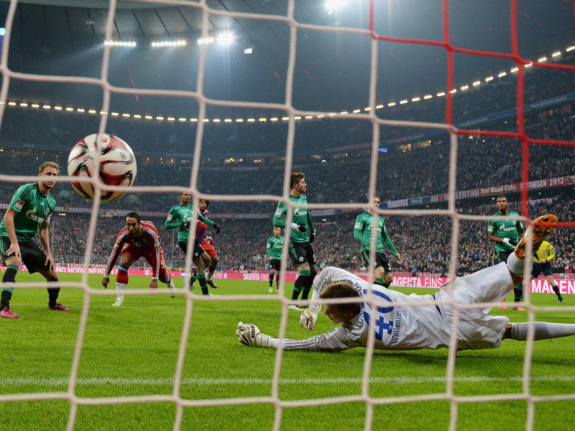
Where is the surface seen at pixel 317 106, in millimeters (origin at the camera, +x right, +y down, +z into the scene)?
(2512, -8982, 40054)

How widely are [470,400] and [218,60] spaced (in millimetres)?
35879

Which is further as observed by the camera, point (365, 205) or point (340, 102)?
point (340, 102)

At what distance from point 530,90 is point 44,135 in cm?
3479

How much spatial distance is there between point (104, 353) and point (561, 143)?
3.62 metres

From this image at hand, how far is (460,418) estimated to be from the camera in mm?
2443

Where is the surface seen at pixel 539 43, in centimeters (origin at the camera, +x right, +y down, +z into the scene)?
(1475, -1008, 2819)

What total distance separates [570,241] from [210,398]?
67.8ft

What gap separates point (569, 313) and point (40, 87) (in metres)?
40.1

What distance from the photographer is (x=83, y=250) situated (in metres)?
34.3

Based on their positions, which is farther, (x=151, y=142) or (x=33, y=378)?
(x=151, y=142)

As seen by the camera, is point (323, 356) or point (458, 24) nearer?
point (323, 356)

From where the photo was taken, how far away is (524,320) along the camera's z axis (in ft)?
21.2

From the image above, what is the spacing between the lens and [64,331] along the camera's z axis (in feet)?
15.8

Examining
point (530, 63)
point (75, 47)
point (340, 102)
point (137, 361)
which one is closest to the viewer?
point (530, 63)

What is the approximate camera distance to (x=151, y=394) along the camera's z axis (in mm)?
2680

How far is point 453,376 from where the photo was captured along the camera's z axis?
3.26 m

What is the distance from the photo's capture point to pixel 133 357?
145 inches

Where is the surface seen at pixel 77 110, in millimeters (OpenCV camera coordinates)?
(-17258, -8636, 40419)

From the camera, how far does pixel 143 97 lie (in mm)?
41858

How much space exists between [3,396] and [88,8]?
28456 millimetres

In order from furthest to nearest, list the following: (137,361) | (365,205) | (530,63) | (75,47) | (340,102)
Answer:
(340,102), (75,47), (137,361), (530,63), (365,205)

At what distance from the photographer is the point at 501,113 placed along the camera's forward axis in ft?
93.4
